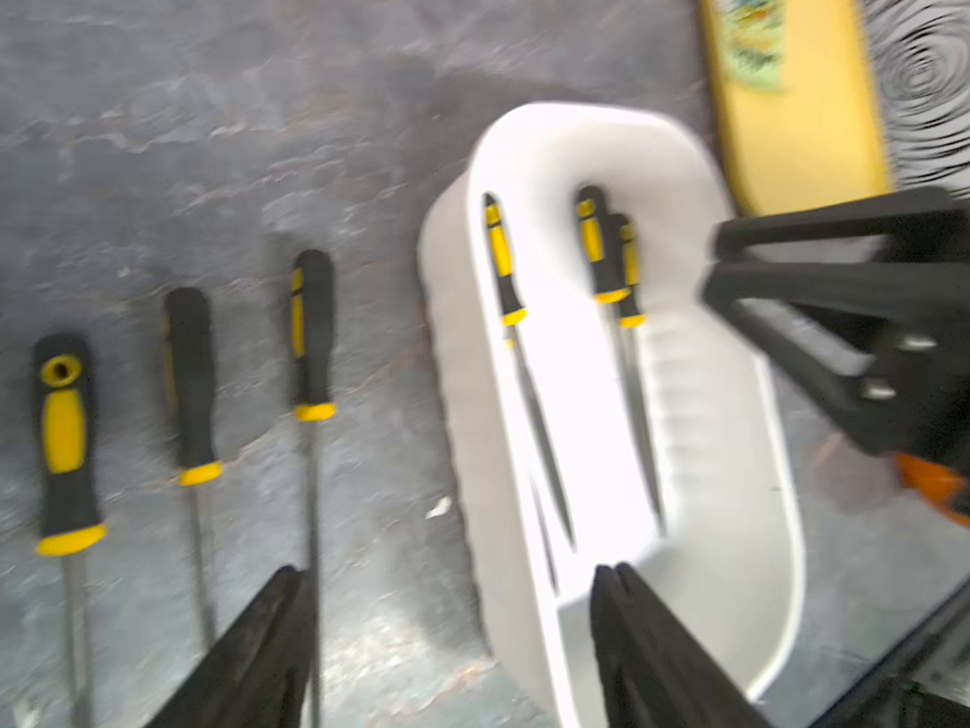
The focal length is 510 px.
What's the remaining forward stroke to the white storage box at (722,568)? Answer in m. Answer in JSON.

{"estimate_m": 0.114}

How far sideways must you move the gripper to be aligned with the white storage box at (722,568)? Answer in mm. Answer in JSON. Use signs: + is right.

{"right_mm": 141}

